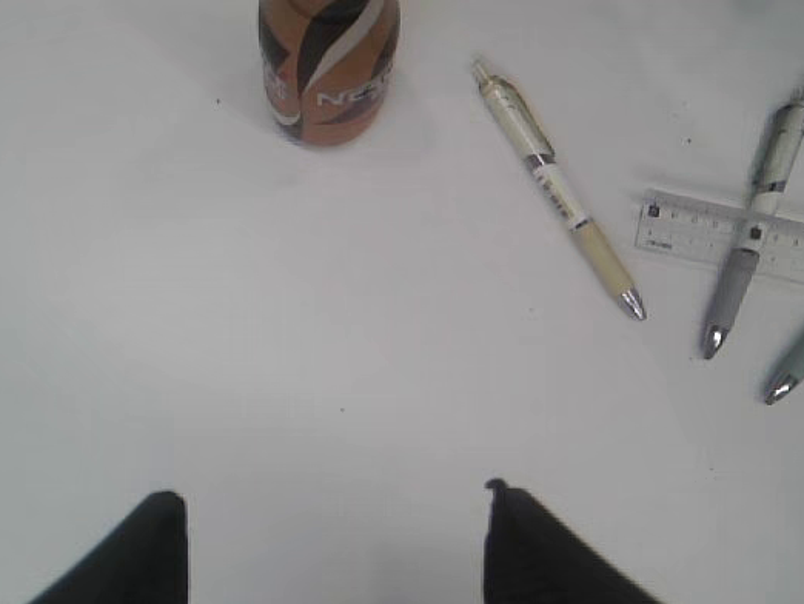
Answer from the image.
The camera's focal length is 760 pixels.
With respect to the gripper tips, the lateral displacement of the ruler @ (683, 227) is 172 mm right.
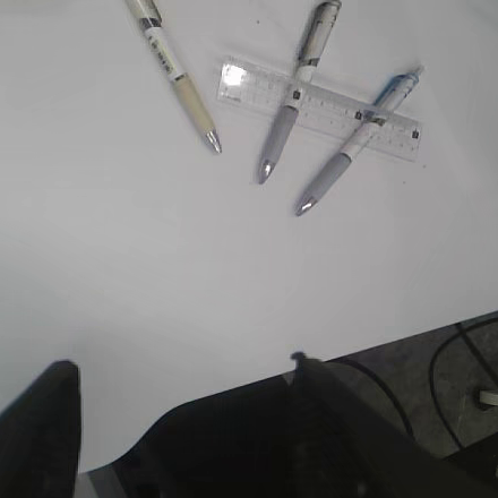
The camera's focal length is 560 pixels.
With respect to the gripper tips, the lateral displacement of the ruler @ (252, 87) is 46 mm right.
